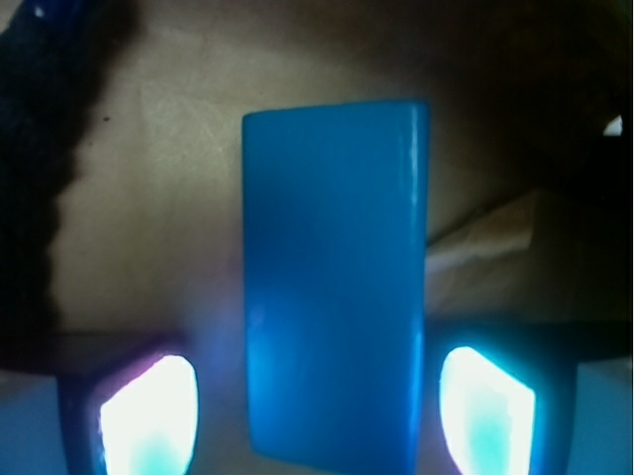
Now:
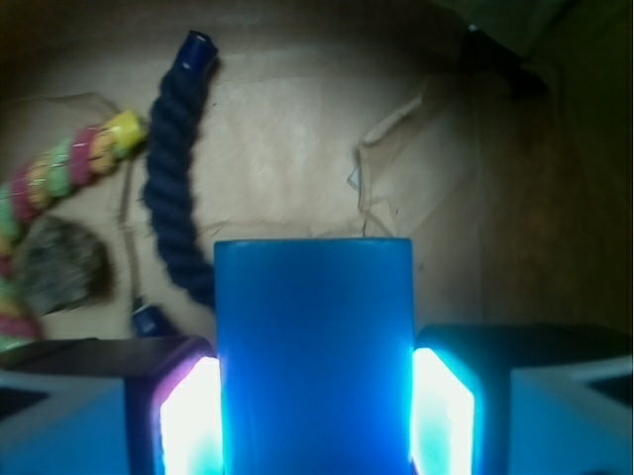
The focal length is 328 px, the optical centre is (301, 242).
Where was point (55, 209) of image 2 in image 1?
out of view
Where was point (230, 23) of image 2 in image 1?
out of view
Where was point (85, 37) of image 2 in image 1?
out of view
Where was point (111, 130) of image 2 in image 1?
out of view
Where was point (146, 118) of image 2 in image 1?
out of view
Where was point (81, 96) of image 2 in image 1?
out of view
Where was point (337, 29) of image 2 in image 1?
[393, 51]
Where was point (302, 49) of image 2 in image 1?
[319, 67]
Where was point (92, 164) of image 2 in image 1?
out of view
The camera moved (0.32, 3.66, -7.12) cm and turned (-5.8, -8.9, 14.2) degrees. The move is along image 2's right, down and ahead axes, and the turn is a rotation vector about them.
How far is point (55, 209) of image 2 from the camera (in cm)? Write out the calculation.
Same point in image 1: out of view, so can't triangulate
Depth by eye ≈ 12.9 cm
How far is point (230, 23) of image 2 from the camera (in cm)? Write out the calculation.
Same point in image 1: out of view, so can't triangulate
Depth by eye ≈ 12.7 cm
